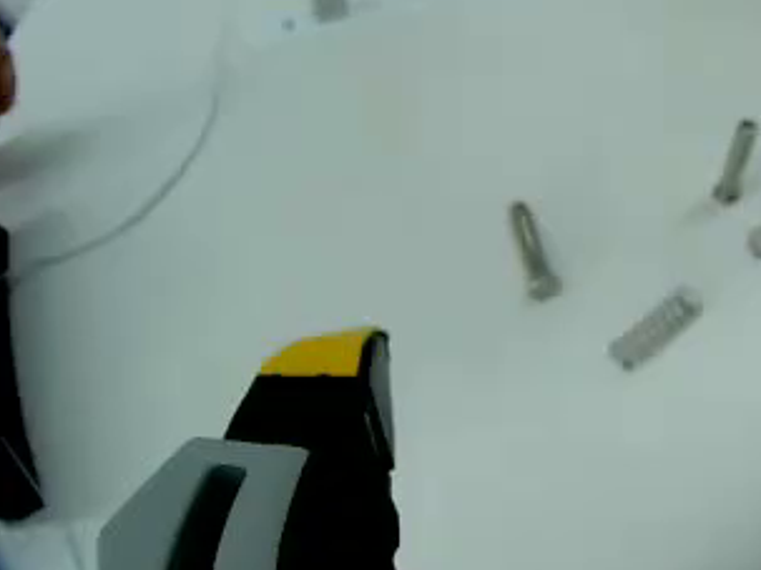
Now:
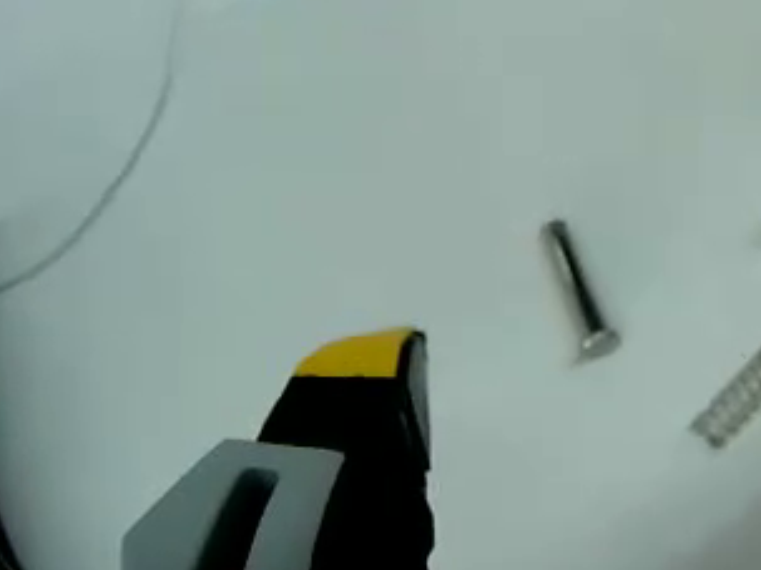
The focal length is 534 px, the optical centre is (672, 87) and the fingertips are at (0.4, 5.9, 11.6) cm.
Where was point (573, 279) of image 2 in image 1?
[532, 242]
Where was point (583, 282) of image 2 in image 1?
[539, 244]
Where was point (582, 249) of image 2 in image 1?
[538, 221]
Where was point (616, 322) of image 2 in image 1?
[560, 274]
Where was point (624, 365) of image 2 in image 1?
[564, 305]
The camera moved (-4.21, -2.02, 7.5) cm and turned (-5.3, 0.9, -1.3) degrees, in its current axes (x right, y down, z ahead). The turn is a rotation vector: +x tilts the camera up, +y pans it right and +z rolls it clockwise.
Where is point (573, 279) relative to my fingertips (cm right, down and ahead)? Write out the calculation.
In image 1: (532, 242)
Lens distortion: small
Corrected for the turn = (532, 242) rotated by (5.3, -0.9, 1.3) degrees = (523, 187)
Shift in y = 187 - 279 = -92 px
Pixels from centre = 187 - 87 = 100 px
Depth = (focal length * move down - pixels from centre * move ahead) / shift = (534 * (-2.02) - 100 * 7.5) / (-92) = (-1078.68 - 750) / (-92) = -1828.68 / (-92) = 19.9 cm
Right of the camera ≈ -3.9 cm
Down from the camera ≈ 7.6 cm
From the fingertips = (right, down, depth) - fingertips = (-3.9, 7.6, 19.9) - (0.4, 5.9, 11.6) = (-4.3, 1.7, 8.3) cm
Would the fingertips close on that exact spot? no
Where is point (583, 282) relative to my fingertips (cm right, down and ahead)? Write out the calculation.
In image 1: (539, 244)
Lens distortion: small
Corrected for the turn = (539, 244) rotated by (5.3, -0.9, 1.3) degrees = (530, 189)
Shift in y = 189 - 282 = -93 px
Pixels from centre = 189 - 87 = 102 px
Depth = (focal length * move down - pixels from centre * move ahead) / shift = (534 * (-2.02) - 102 * 7.5) / (-93) = (-1078.68 - 765) / (-93) = -1843.68 / (-93) = 19.8 cm
Right of the camera ≈ -3.5 cm
Down from the camera ≈ 7.7 cm
From the fingertips = (right, down, depth) - fingertips = (-3.5, 7.7, 19.8) - (0.4, 5.9, 11.6) = (-3.9, 1.8, 8.2) cm
Would the fingertips close on that exact spot? no
